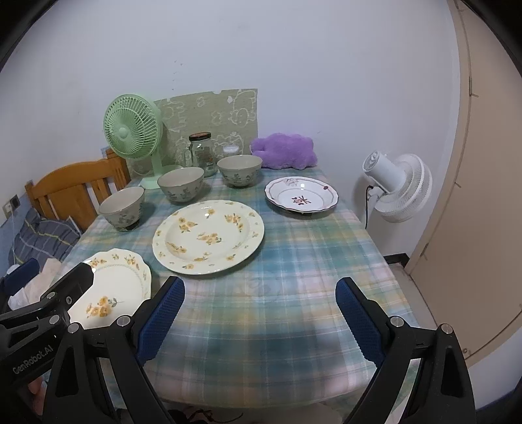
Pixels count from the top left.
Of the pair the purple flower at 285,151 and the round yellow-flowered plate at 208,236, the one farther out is the purple flower.
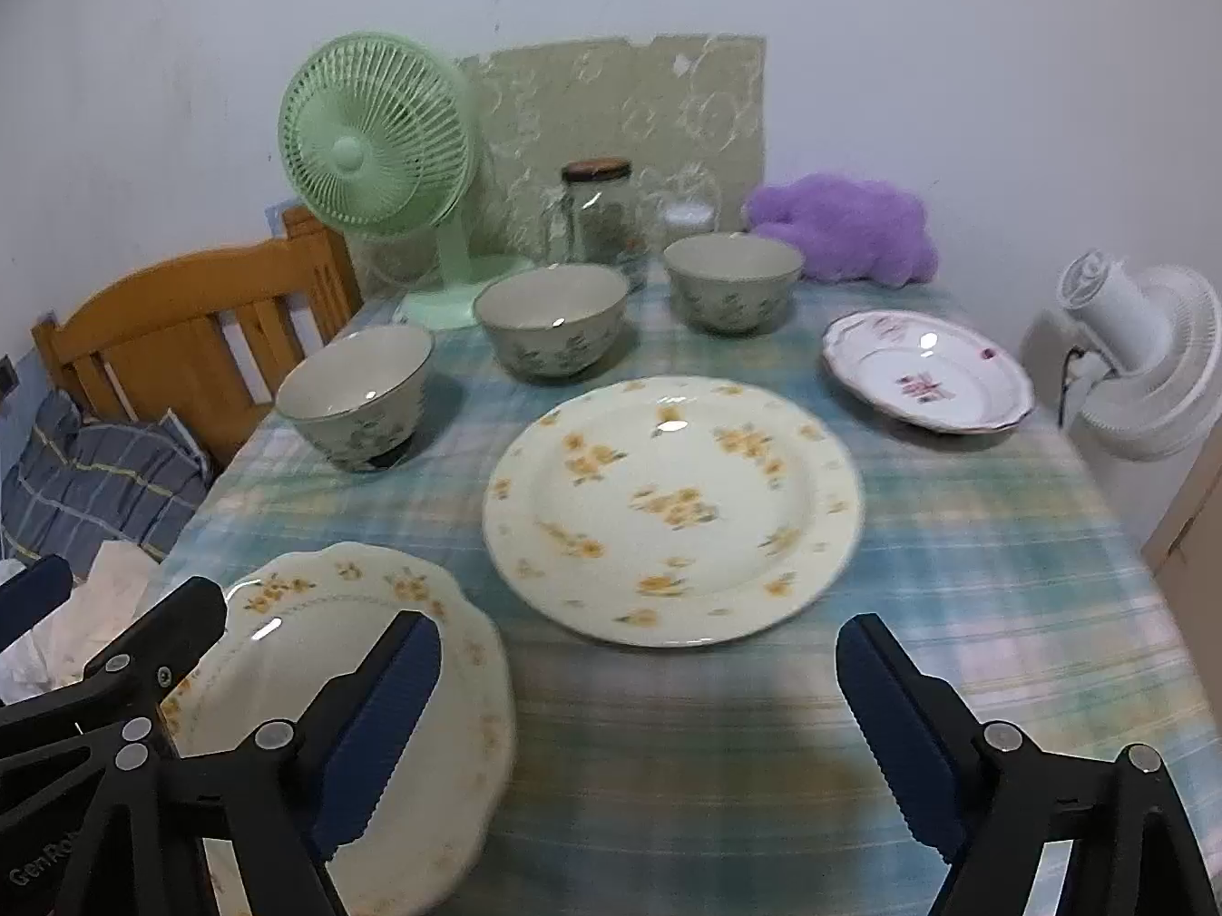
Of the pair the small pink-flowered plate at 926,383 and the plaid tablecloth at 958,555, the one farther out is the small pink-flowered plate.
